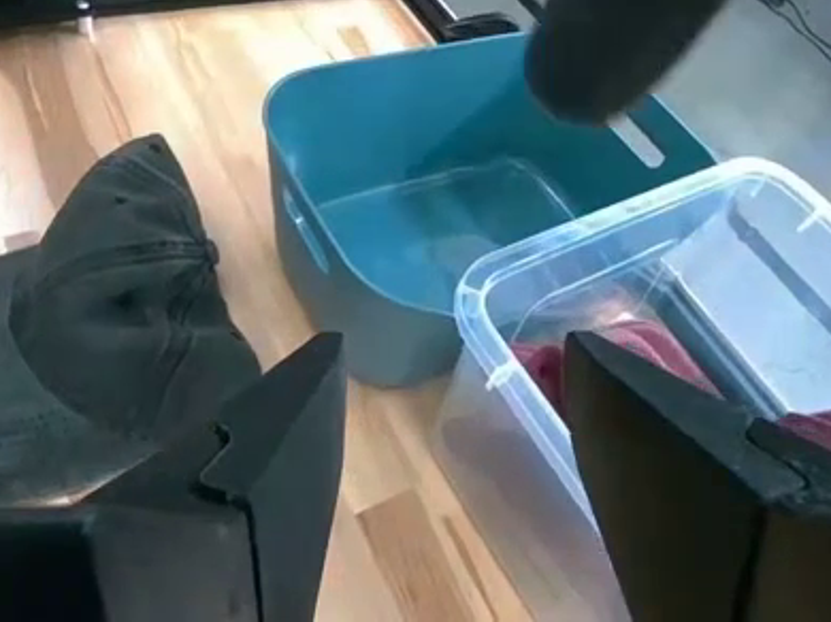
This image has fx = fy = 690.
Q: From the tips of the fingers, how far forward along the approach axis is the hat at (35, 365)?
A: 0.209 metres
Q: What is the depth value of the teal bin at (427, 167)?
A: 0.548 metres
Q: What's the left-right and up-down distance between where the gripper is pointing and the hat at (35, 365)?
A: 0.198 metres to the left and 0.127 metres down
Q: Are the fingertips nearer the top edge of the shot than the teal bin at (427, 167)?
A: no
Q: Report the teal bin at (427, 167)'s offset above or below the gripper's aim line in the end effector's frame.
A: 0.083 metres down
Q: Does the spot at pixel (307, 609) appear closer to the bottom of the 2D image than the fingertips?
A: yes
